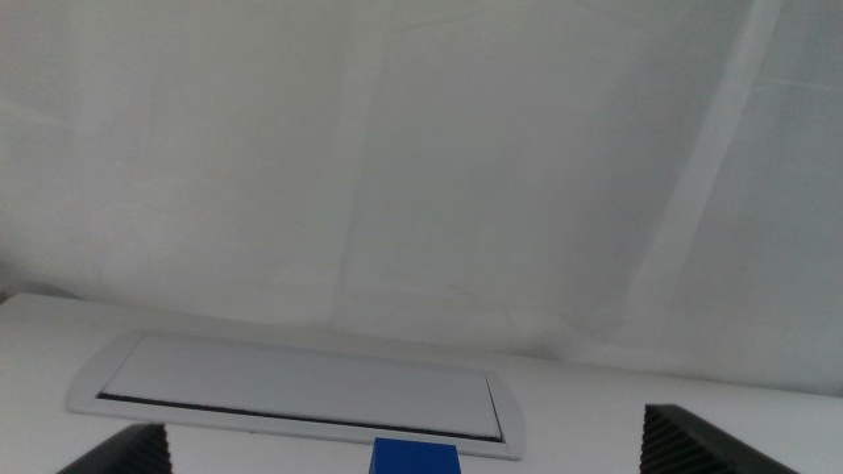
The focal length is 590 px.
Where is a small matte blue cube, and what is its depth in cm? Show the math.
Location: (402, 453)
Edges: (372, 456), (457, 456)
Span in pixels = 457 - 372 = 85 px
Physical span ~ 5.1 cm
Depth = focal length * physical span / span in pixels = 590 * 5.1 / 85 = 35.4 cm
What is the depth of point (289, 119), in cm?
50.0
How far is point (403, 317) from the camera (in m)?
0.582
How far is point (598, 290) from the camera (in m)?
0.586
